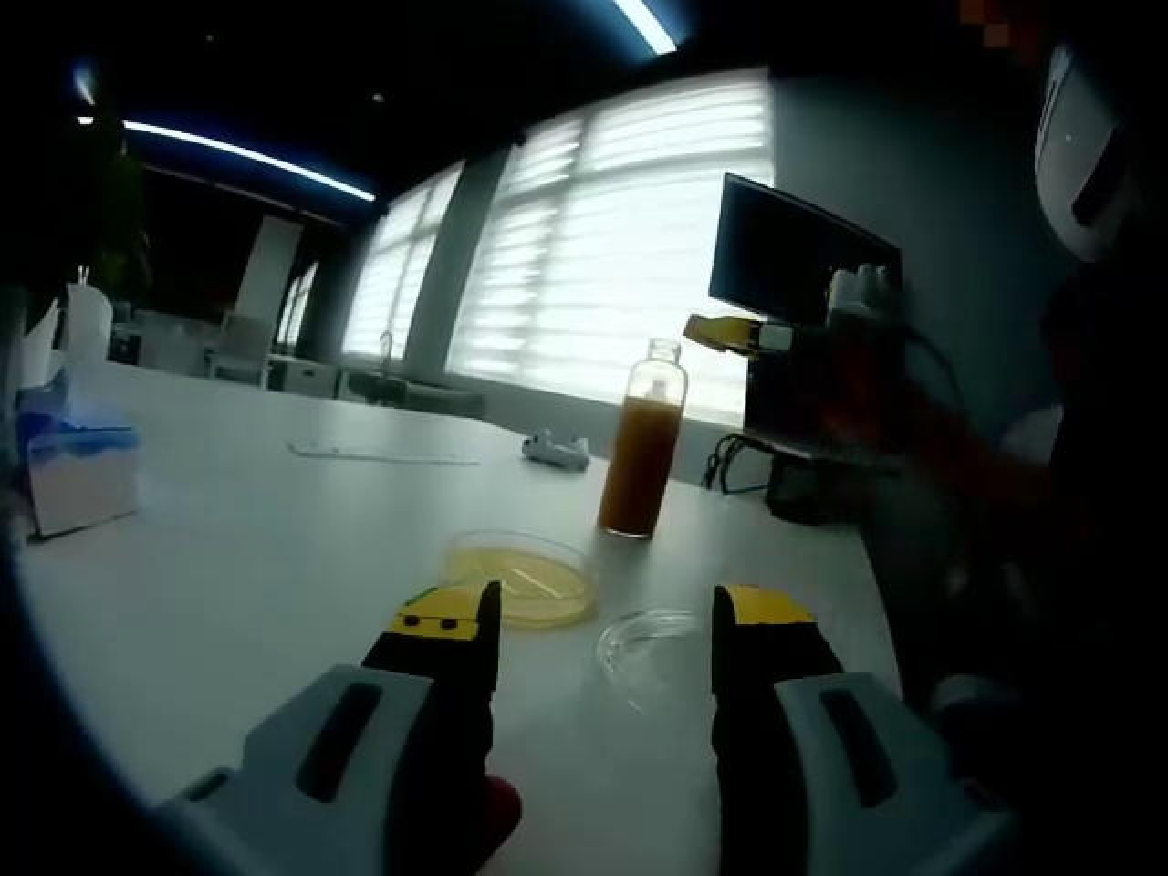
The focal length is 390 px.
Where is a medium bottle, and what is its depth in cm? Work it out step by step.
Pixel: (654, 400)
Edges: (617, 431), (674, 444)
Span in the image = √((674 − 617)² + (444 − 431)²) = 58 px
Real span ≈ 6.4 cm
Distance = focal length × real span ÷ span in the image = 390 × 6.4 ÷ 58 = 43.0 cm
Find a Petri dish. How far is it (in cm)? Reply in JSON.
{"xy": [544, 575], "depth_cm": 25.9}
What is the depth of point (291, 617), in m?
0.134
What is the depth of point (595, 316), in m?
1.724
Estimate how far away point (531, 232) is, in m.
2.081
